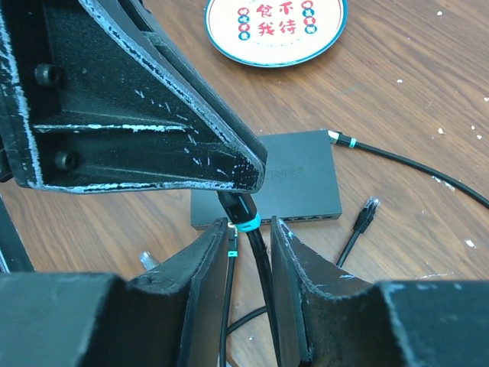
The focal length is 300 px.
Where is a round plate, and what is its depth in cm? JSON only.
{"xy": [276, 47], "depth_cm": 41.3}
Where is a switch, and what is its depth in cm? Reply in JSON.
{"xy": [283, 180], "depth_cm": 32.5}
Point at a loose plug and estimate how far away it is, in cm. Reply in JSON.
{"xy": [370, 205], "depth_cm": 32.2}
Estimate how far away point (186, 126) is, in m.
0.10
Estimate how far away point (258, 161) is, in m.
0.11
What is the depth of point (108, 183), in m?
0.11
